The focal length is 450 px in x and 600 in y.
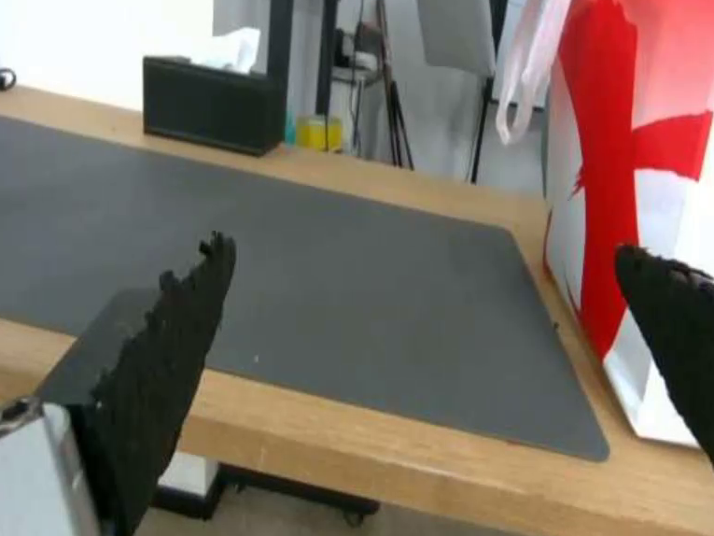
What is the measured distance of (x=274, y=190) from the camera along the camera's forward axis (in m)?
0.641

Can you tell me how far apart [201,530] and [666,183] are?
117.9 cm

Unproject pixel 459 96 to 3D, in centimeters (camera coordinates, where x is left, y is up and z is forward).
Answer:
(-69.8, 87.2, 300.7)

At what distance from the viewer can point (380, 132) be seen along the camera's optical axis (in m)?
2.969

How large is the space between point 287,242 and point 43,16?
0.737m

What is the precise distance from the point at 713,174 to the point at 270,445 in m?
0.289

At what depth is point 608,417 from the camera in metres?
0.324

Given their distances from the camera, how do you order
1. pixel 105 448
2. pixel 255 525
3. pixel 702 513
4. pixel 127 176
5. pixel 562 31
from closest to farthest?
pixel 105 448 → pixel 702 513 → pixel 562 31 → pixel 127 176 → pixel 255 525

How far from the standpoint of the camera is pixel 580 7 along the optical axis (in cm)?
32.6

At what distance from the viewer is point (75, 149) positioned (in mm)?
657

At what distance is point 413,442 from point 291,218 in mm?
324

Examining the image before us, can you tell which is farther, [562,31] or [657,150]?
[562,31]

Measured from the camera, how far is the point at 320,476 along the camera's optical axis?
0.283 metres

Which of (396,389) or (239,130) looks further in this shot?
(239,130)

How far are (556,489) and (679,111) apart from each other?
18.5 centimetres

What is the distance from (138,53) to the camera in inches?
35.11

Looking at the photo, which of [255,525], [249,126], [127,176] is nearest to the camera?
[127,176]

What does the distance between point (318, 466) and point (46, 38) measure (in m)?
0.947

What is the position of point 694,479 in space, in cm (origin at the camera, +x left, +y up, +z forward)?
(-22.1, -10.4, 28.1)

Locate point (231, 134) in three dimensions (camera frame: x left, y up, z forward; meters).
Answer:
(0.218, 0.175, 0.801)

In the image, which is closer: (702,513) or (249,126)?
(702,513)

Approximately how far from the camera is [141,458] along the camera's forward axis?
87mm

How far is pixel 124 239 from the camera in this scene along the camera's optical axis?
452 mm
